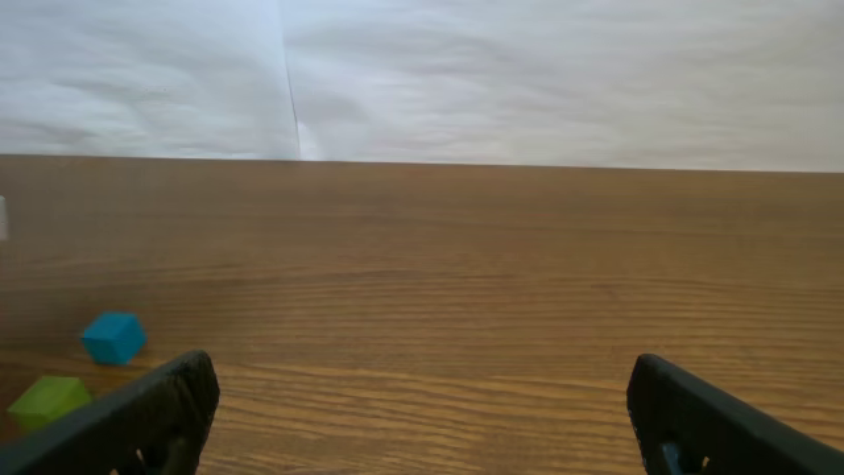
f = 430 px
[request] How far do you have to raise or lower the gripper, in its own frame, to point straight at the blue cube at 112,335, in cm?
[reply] down by 13.4
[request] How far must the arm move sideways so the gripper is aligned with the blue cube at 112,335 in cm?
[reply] left by 22.7
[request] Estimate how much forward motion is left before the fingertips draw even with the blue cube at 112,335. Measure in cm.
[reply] 16.5
